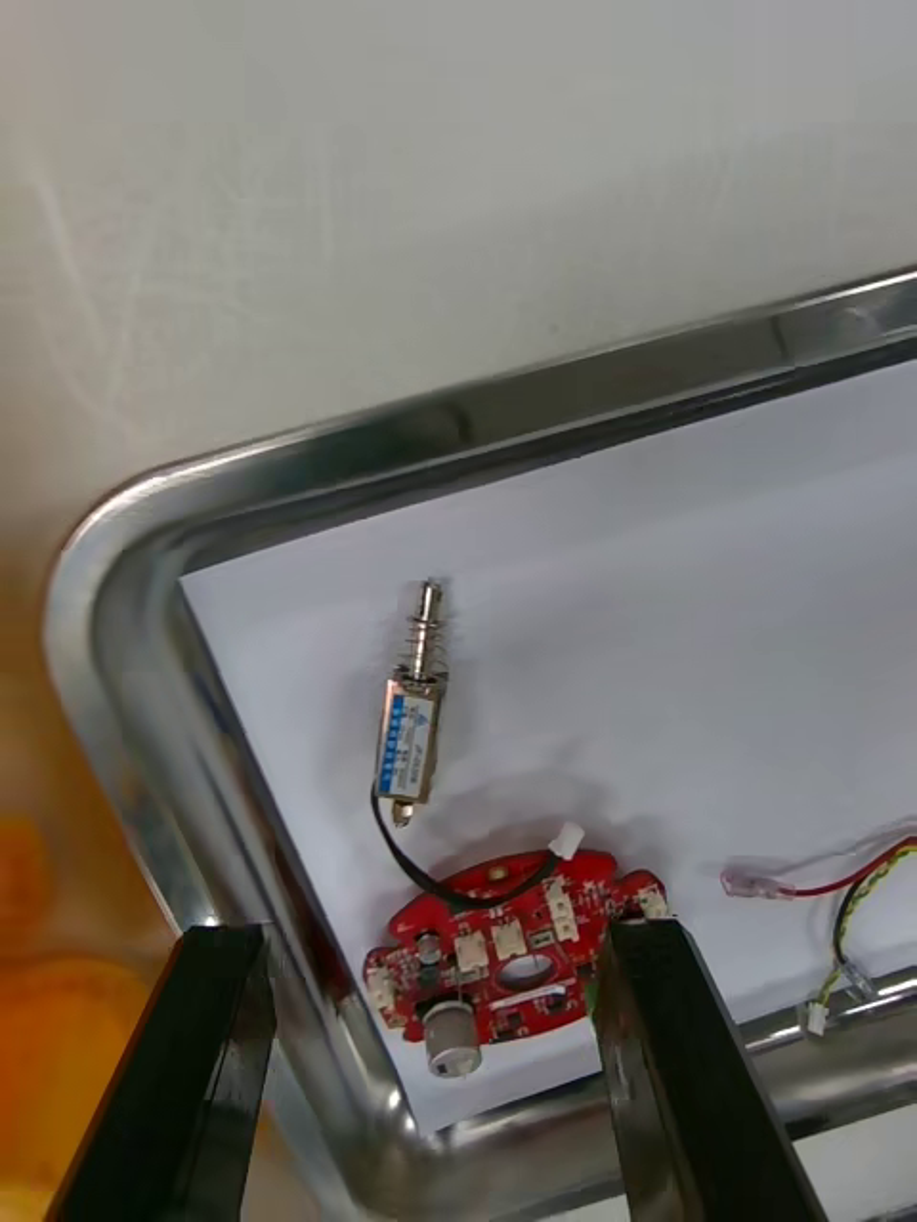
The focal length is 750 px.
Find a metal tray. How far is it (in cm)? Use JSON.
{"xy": [119, 638], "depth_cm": 15.8}
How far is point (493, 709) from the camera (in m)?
0.200
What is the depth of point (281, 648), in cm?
18.4
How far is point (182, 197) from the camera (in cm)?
15.0
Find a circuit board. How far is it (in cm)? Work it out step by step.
Position in the image: (535, 961)
Opposite edges: (372, 995), (663, 898)
Apparent size = sqrt((663 - 372)^2 + (995 - 898)^2) = 307 px
True size: about 8.8 cm
Depth = focal length * true size / apparent size = 750 * 8.8 / 307 = 21.5 cm
